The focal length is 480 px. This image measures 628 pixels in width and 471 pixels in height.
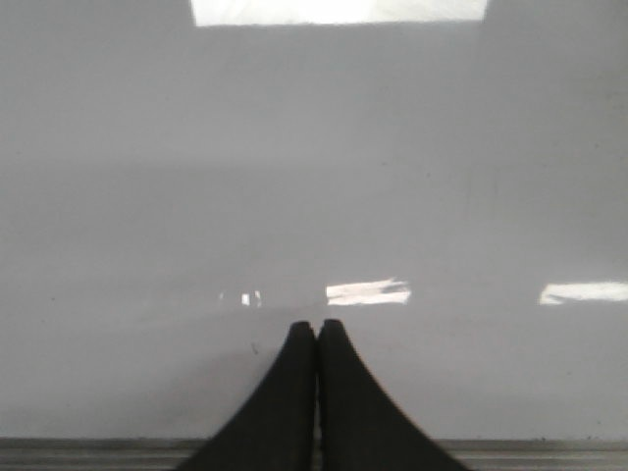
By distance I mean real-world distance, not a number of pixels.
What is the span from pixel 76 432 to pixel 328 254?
88 millimetres

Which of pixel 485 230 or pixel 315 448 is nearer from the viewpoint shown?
pixel 315 448

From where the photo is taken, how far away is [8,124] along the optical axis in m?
0.142

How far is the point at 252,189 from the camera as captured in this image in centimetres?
14.4

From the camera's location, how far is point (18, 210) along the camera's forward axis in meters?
0.141

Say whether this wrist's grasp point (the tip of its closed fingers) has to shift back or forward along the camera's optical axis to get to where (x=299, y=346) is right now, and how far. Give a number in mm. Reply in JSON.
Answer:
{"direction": "back", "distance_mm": 20}

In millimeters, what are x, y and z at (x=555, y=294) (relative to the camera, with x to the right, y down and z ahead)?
(72, 21, 147)

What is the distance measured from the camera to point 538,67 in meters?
0.150

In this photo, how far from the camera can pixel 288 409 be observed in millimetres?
76

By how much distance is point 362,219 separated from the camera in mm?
145

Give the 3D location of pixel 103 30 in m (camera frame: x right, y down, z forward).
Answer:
(-0.064, -0.058, 0.145)

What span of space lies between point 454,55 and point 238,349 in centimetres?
11.1

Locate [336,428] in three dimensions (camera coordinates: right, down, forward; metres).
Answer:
(0.003, 0.030, 0.071)

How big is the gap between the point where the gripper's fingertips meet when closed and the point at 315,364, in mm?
26

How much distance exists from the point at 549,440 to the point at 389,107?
0.111 m

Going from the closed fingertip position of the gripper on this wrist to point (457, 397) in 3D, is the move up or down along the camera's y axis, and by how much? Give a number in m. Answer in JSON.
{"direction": "down", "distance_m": 0.020}

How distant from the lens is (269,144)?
0.145 meters

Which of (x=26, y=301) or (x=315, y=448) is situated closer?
(x=315, y=448)

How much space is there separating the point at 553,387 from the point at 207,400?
0.103 metres

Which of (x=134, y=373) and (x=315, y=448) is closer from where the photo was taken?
(x=315, y=448)

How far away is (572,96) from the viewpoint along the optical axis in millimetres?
150

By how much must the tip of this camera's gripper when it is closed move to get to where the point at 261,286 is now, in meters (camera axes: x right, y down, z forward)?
(-0.017, -0.014, 0.025)

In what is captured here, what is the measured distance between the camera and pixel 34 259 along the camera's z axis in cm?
14.0

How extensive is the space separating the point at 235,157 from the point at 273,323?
2.00 inches
